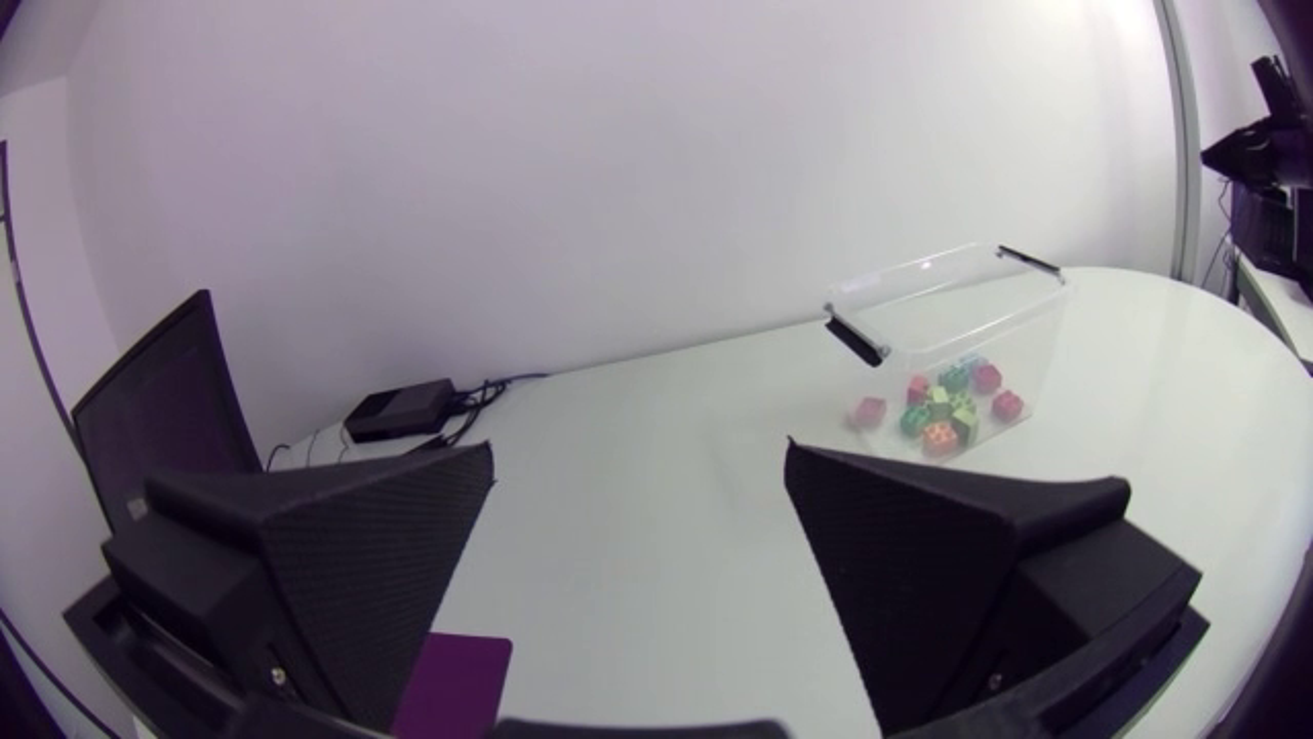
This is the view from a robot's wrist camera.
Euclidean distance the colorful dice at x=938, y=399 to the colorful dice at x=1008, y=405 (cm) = 14
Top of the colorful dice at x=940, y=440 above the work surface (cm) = 4
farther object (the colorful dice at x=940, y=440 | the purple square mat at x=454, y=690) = colorful dice
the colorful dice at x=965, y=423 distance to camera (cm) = 41
